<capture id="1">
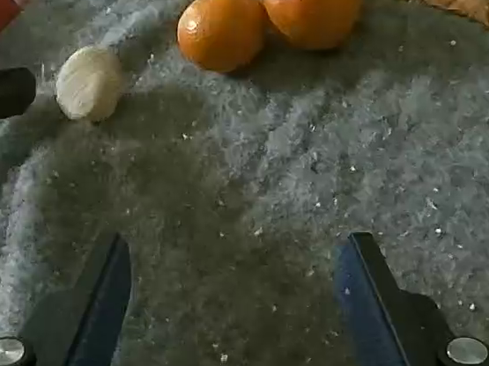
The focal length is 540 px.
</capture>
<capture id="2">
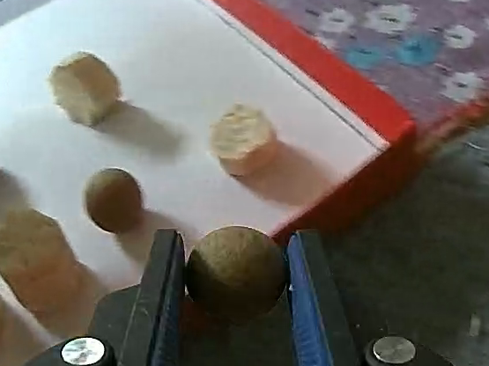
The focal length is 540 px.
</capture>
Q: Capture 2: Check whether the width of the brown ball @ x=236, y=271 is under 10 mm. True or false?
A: false
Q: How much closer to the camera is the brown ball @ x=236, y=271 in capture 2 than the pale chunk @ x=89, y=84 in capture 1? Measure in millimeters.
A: 89
